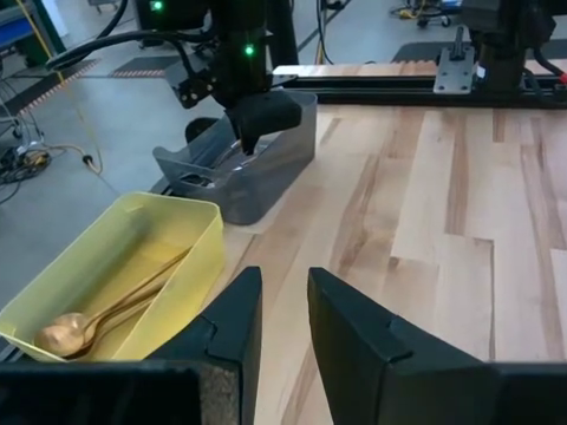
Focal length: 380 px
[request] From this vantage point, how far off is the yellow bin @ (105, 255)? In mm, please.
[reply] 388 mm
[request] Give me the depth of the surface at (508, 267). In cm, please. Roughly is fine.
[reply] 35 cm
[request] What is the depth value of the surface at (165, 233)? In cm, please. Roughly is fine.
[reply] 41 cm
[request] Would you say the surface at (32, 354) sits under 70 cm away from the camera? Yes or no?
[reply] yes
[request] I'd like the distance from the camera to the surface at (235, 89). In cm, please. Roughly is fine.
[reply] 40 cm
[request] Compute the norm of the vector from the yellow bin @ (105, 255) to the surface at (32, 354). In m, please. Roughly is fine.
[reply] 0.13 m
